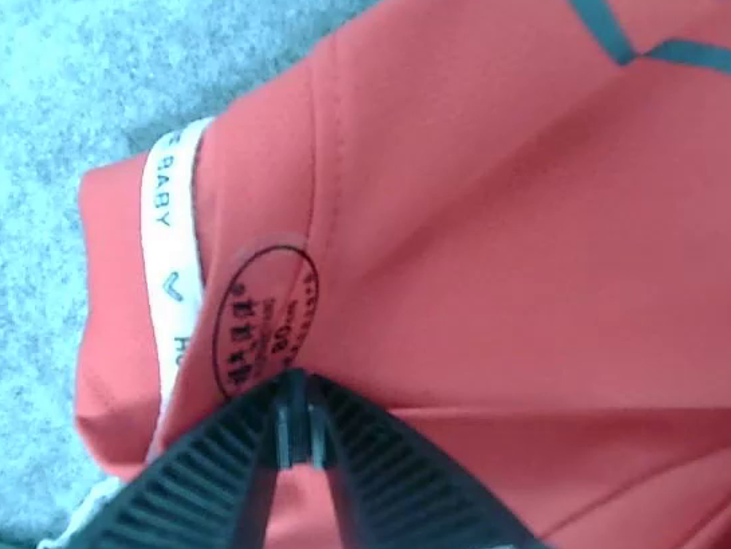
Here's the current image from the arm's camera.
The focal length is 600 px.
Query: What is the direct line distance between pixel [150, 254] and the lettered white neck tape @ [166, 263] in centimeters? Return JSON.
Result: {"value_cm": 0.4}
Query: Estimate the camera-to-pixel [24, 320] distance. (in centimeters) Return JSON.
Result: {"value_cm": 13.2}
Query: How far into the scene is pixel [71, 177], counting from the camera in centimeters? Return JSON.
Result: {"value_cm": 12.5}
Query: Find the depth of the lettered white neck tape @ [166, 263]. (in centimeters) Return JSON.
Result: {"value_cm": 11.9}
